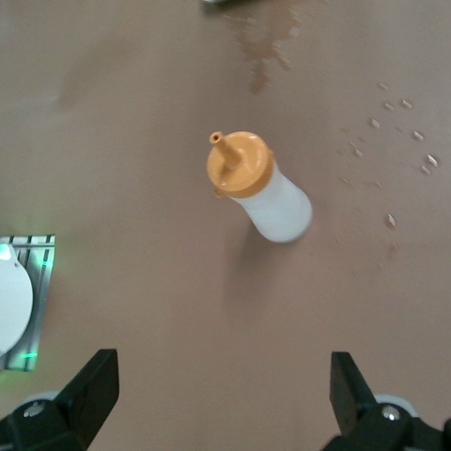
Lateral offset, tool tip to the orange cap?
Right 0.005m.
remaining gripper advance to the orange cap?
0.144m.
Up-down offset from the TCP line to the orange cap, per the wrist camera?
Up 0.098m.
